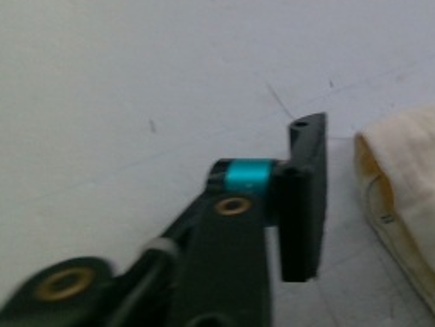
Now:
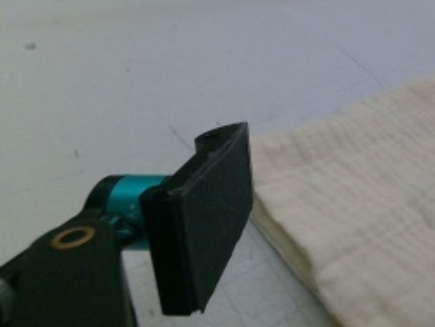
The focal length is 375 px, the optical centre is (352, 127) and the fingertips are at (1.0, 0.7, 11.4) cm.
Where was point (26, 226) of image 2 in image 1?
[95, 238]
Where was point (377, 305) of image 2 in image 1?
out of view
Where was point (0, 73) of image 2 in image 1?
[62, 0]
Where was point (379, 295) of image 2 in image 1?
out of view
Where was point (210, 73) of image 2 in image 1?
[316, 5]
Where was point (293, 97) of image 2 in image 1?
[431, 47]
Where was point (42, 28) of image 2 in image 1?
out of view
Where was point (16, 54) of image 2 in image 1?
out of view
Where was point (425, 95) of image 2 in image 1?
out of view
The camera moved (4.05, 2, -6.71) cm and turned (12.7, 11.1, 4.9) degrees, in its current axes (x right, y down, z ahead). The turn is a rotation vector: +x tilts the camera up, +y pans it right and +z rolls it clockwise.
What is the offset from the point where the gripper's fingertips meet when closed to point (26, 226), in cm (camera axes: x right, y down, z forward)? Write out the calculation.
Same point in image 1: (95, 238)
Lens distortion: small
Corrected for the turn = (95, 238) rotated by (-12.7, -11.1, -4.9) degrees = (-54, 403)
Shift in y = 403 − 226 = 177 px
Pixels from centre = 403 − 127 = 276 px
Depth = (focal length × move down − pixels from centre × move ahead) / shift = (375 × 2 − 276 × (-6.71)) / 177 = (750 − (-1851.96)) / 177 = 2601.96 / 177 = 14.7 cm
Right of the camera = (x − centre x) × depth / focal length = (26 − 352) × 14.7 / 375 = -12.8 cm
Down from the camera = (y − centre y) × depth / focal length = (226 − 127) × 14.7 / 375 = 3.9 cm
From the fingertips = (right, down, depth) − fingertips = (-12.8, 3.9, 14.7) − (1.0, 0.7, 11.4) = (-13.8, 3.2, 3.3) cm
Between the fingers? no
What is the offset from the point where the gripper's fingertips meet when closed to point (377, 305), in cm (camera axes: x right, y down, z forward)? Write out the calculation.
Same point in image 1: out of view, so can't triangulate
Estimated depth ≈ 15.0 cm
Right of the camera = (x − centre x) × depth / focal length = (377 − 352) × 15.0 / 375 = 1.0 cm
Down from the camera = (y − centre y) × depth / focal length = (305 − 127) × 15.0 / 375 = 7.1 cm
From the fingertips = (right, down, depth) − fingertips = (1.0, 7.1, 15.0) − (1.0, 0.7, 11.4) = (0.0, 6.4, 3.6) cm
Between the fingers? no
